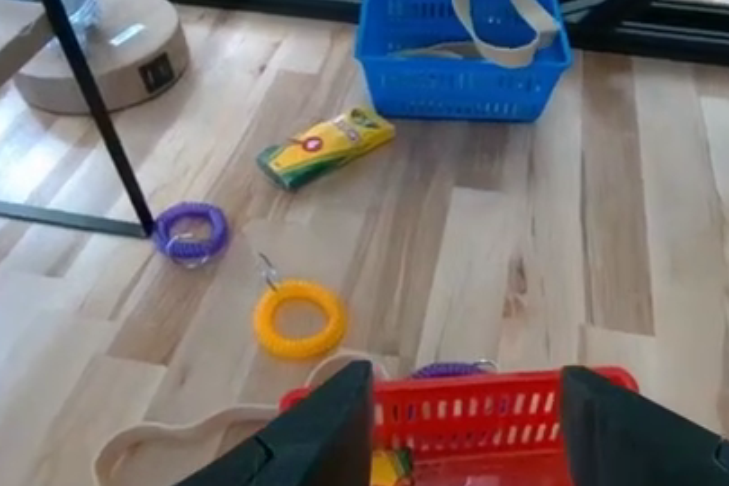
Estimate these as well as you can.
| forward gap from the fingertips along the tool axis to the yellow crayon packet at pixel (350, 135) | 33.3 cm |
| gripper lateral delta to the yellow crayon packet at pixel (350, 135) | left by 5.6 cm |
